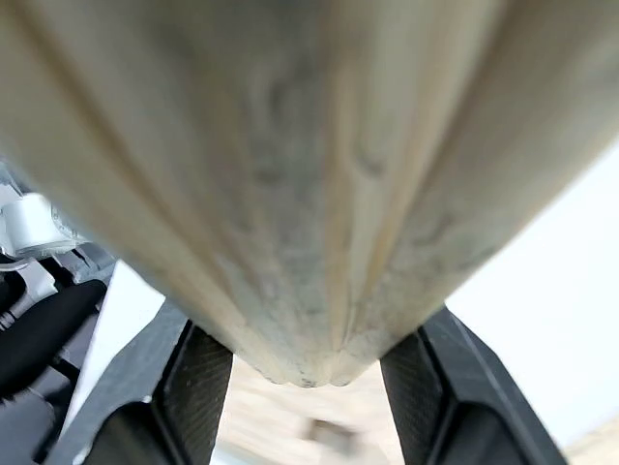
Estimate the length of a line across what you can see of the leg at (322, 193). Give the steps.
Physical size ≈ 6.9 cm
Opposite edges: (43, 193), (560, 193)
Apparent size = 560 − 43 = 517 px
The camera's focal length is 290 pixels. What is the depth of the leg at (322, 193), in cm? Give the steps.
Distance = focal length × physical size ÷ apparent size = 290 × 6.9 ÷ 517 = 3.9 cm
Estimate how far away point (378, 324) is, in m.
0.063
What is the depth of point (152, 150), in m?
0.034
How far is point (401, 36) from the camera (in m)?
0.027
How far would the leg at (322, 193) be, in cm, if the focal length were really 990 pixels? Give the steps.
Distance = focal length × physical size ÷ apparent size = 990 × 6.9 ÷ 517 = 13.2 cm
